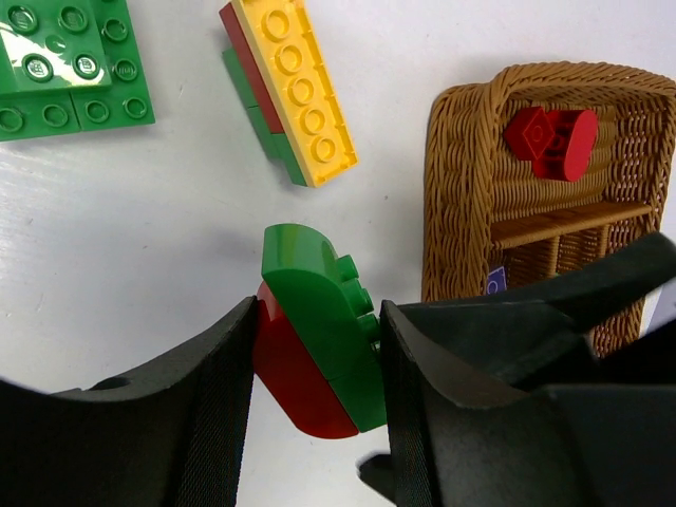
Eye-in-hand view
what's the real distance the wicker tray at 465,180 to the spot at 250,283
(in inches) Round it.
6 inches.
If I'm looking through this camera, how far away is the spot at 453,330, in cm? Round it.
18 centimeters.
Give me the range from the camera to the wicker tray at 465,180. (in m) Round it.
0.29 meters.
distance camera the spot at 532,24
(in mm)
356 millimeters.
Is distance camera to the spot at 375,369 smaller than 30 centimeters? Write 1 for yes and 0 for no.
1
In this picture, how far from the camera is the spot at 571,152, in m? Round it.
0.36 meters.
